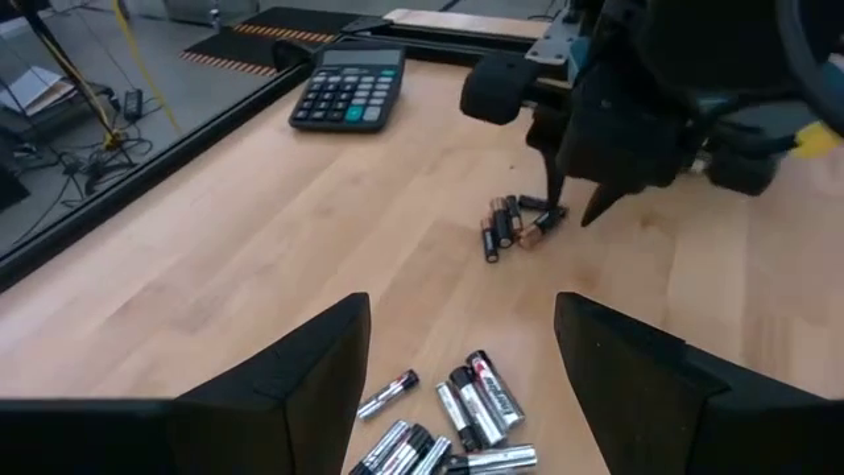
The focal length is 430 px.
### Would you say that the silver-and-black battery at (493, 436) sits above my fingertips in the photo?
no

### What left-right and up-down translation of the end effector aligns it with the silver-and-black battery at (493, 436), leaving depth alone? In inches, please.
1.1 in to the right; 5.0 in down

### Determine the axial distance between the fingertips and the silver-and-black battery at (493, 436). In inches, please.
3.5 in

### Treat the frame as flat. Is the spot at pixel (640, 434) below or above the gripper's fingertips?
below

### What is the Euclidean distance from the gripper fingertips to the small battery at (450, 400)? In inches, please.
6.5 in

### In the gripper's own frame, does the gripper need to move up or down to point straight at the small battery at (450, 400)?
down

